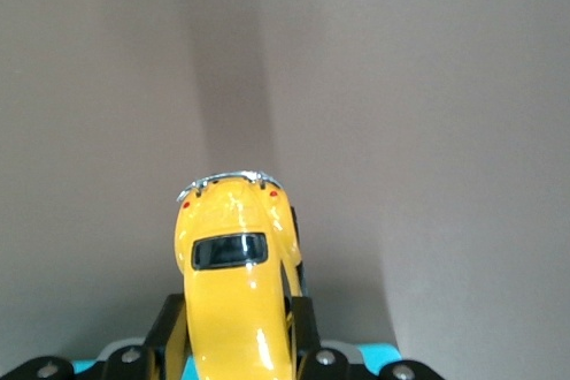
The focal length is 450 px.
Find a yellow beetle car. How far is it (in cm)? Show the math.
Location: (237, 245)
Endpoints: (187, 313), (303, 294)
Span in the image = √((303 − 187)² + (313 − 294)²) = 118 px
Actual span ≈ 4.3 cm
Distance from the camera = focal length × actual span / span in the image = 450 × 4.3 / 118 = 16.4 cm
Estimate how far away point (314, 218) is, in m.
0.318
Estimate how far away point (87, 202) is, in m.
0.341
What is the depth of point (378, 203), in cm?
30.9
